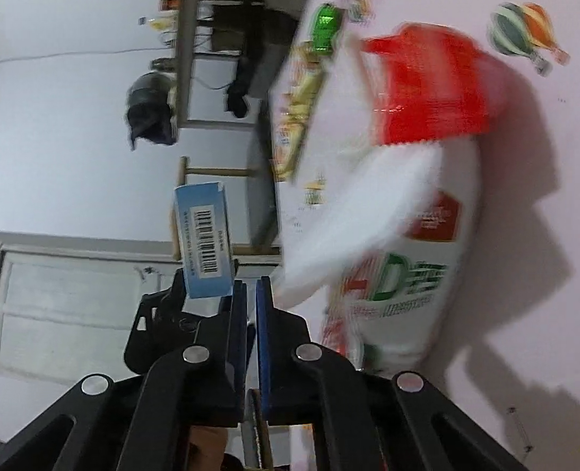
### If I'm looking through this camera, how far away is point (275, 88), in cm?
I'd say 69.2 centimeters.

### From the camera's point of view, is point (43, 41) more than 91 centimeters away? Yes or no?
Yes.

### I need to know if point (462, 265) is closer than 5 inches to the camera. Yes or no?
No.

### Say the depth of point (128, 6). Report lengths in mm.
Looks like 1755 millimeters.

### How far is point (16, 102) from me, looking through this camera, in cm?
It's about 167.4 centimeters away.

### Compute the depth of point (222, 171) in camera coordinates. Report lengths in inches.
51.3 inches, roughly.

